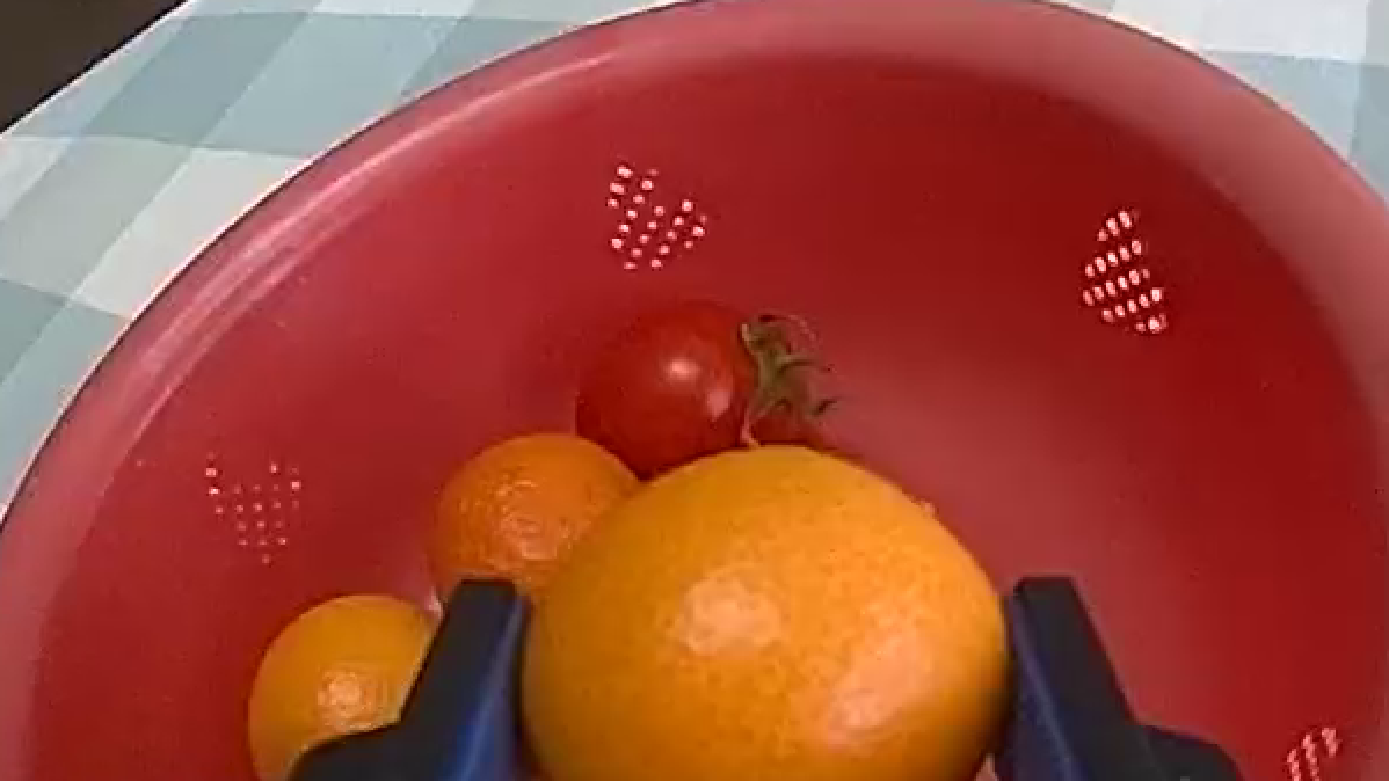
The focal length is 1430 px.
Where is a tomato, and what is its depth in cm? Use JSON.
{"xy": [668, 390], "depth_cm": 20.8}
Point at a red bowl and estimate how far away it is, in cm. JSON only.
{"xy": [1107, 307], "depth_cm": 19.6}
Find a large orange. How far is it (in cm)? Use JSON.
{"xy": [773, 661], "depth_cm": 9.8}
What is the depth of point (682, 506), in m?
0.109
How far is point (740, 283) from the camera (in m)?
0.227
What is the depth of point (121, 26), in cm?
156.5
